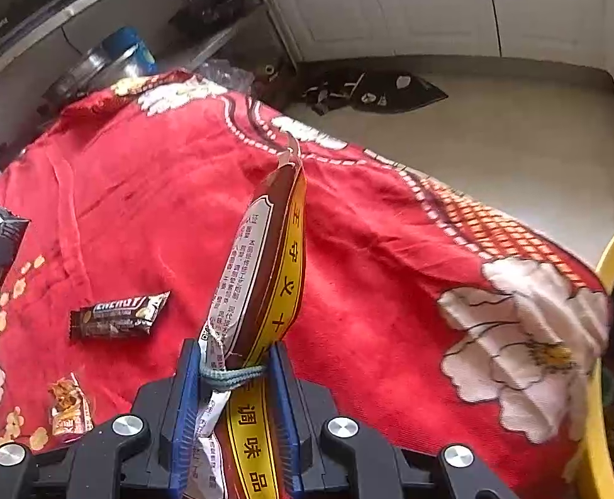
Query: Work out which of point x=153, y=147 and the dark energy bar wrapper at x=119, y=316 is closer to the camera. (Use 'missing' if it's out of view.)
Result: Between point x=153, y=147 and the dark energy bar wrapper at x=119, y=316, the lens is nearest to the dark energy bar wrapper at x=119, y=316.
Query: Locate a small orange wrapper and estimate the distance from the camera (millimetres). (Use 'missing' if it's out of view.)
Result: x=70, y=407, 187 mm
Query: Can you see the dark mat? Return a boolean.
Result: true
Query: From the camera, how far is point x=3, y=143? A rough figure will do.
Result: Seen from the camera, point x=3, y=143 lies at a depth of 853 mm.
